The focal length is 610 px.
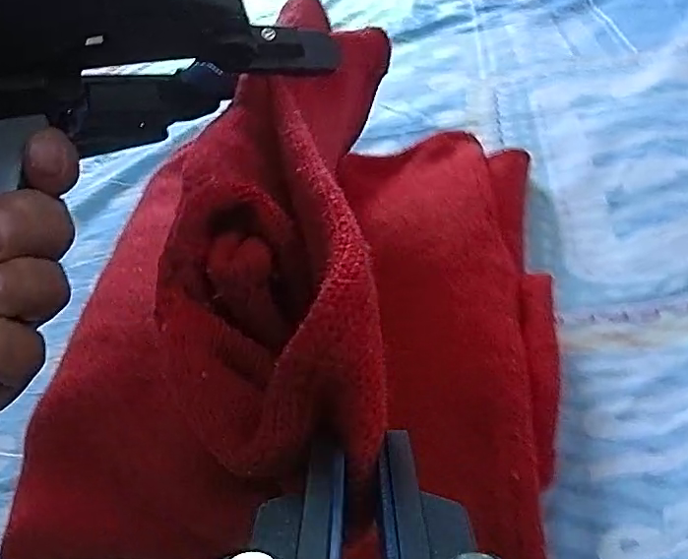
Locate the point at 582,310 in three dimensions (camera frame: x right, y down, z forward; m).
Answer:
(0.095, 0.012, 0.229)

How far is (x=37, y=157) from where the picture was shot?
14.8 centimetres

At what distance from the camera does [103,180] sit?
1.638 ft

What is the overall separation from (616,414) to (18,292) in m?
0.186

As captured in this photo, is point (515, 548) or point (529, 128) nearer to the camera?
point (515, 548)

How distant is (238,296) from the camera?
13.6 centimetres

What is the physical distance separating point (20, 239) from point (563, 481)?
0.559 feet

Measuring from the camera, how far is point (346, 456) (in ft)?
0.362

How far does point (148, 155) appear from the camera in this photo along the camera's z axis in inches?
20.16

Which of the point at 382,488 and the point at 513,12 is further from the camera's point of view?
the point at 513,12

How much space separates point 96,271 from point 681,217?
346mm

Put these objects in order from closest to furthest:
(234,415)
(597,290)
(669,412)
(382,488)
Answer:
(382,488) < (234,415) < (669,412) < (597,290)

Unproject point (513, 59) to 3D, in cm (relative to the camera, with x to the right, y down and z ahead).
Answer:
(13.3, -17.4, 44.4)

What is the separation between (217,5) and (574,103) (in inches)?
11.06

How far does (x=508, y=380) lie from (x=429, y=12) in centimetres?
57.2

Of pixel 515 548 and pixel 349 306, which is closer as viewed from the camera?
pixel 349 306

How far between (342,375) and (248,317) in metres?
0.035

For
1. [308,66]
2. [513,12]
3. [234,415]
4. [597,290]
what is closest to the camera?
[234,415]

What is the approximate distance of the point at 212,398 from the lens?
0.130m

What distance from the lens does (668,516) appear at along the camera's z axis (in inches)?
5.82

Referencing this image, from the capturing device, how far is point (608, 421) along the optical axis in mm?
184

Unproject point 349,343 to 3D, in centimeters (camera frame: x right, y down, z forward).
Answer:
(0.1, 1.2, 11.2)

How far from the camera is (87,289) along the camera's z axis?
0.362 metres
